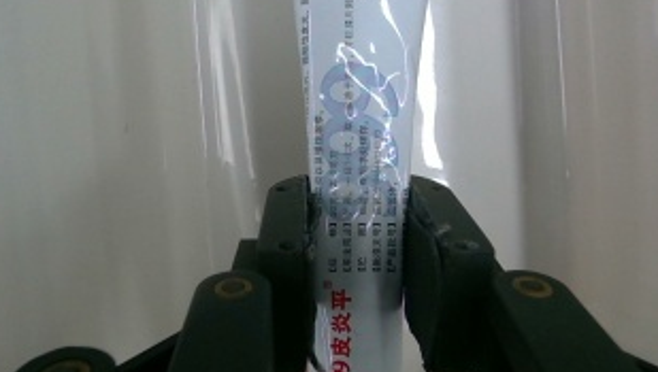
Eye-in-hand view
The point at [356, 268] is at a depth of 3.7in.
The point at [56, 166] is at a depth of 7.8in.
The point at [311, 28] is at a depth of 3.5in.
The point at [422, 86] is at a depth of 7.6in.
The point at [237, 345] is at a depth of 2.4in.
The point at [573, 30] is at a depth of 7.5in.
